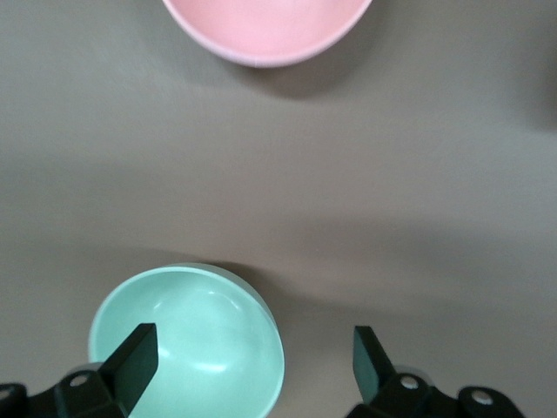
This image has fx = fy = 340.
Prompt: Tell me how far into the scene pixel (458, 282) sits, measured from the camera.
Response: around 26 cm

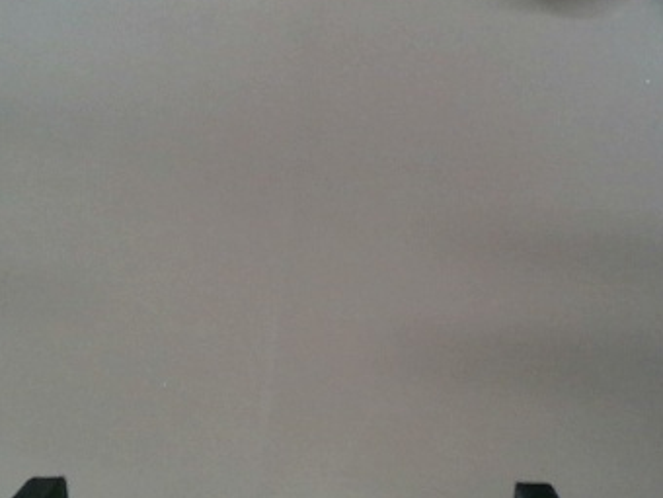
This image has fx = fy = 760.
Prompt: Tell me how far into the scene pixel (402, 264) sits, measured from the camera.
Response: around 56 cm

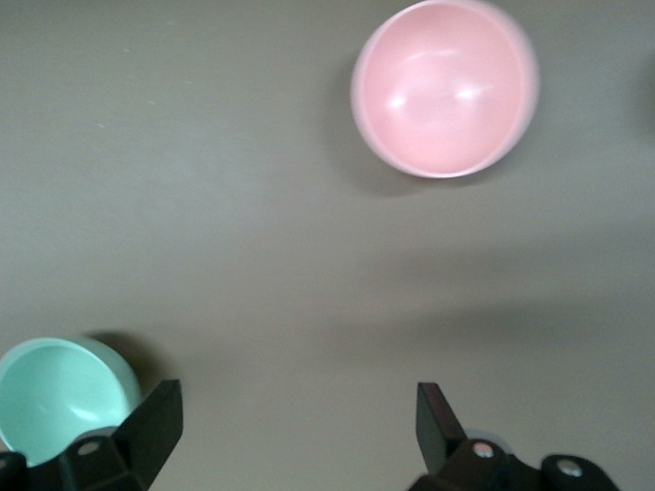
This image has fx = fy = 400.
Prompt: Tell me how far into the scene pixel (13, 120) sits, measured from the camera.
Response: around 40 cm

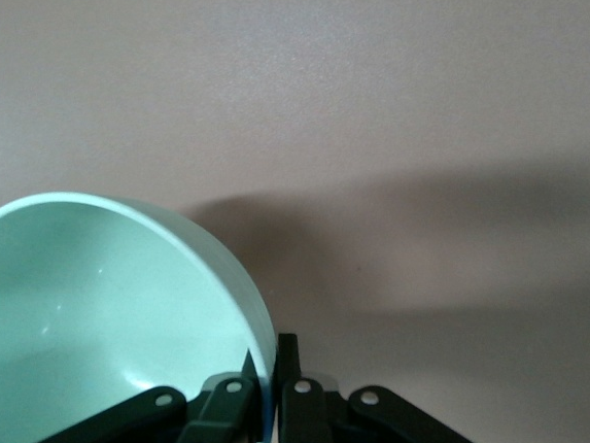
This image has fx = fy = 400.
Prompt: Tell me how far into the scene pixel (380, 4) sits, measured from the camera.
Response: around 17 cm

